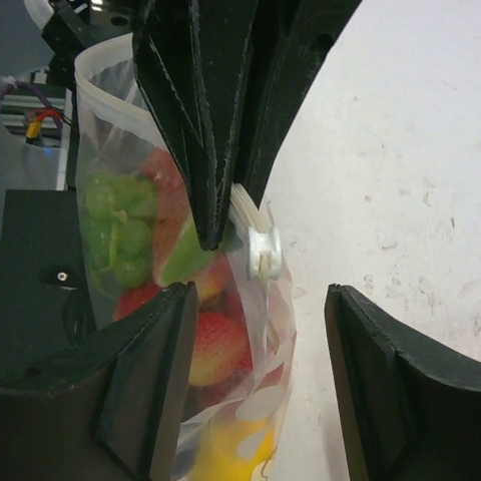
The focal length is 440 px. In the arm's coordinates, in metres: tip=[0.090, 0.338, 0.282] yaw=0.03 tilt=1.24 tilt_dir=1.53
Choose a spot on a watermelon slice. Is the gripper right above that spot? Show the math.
Watermelon slice: pixel (179, 258)
Spot straight below the gripper: (260, 293)
Offset right in the picture ~ -0.028 m
Offset up in the picture ~ 0.027 m
Picture right, in the arm's axes = (cos(yaw), sin(yaw)) = (cos(0.03), sin(0.03)) = (1.000, 0.030)
Picture up, in the arm's axes = (-sin(yaw), cos(yaw)) = (-0.030, 1.000)
Move = offset right * picture right + offset up * picture up = -0.028 * (1.000, 0.030) + 0.027 * (-0.030, 1.000) = (-0.029, 0.026) m
Goal = tip + move = (0.090, 0.338) + (-0.029, 0.026) = (0.061, 0.364) m
Distance to move = sqrt((-0.029)**2 + 0.026**2) = 0.039 m
Lined up (within 0.02 m)? 0.039 >= 0.02, so no
